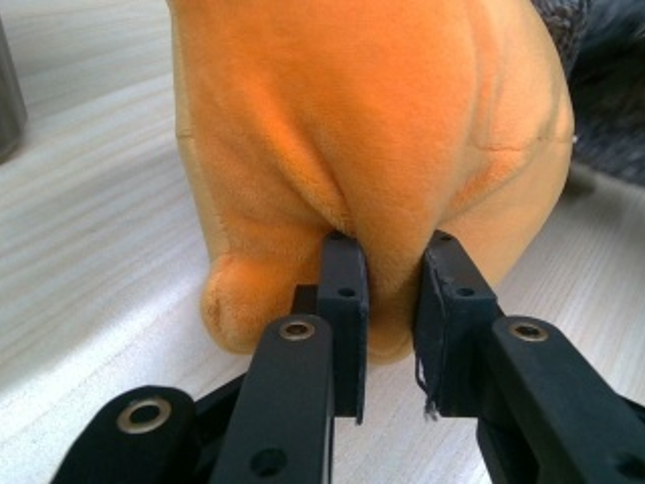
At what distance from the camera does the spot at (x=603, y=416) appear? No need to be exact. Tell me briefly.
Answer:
5cm from the camera.
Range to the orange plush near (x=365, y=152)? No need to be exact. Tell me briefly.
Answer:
That's 8cm.
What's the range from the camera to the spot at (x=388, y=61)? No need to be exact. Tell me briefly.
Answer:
Roughly 8cm.
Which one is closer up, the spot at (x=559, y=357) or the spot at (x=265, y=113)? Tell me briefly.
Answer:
That's the spot at (x=559, y=357).
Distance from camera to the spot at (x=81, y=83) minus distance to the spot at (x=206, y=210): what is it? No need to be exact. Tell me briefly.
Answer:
11cm behind.
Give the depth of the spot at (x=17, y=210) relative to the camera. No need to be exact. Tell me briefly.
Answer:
The camera is 17cm from the spot at (x=17, y=210).
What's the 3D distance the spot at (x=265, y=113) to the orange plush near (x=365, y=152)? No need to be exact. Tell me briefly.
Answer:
Looks like 2cm.
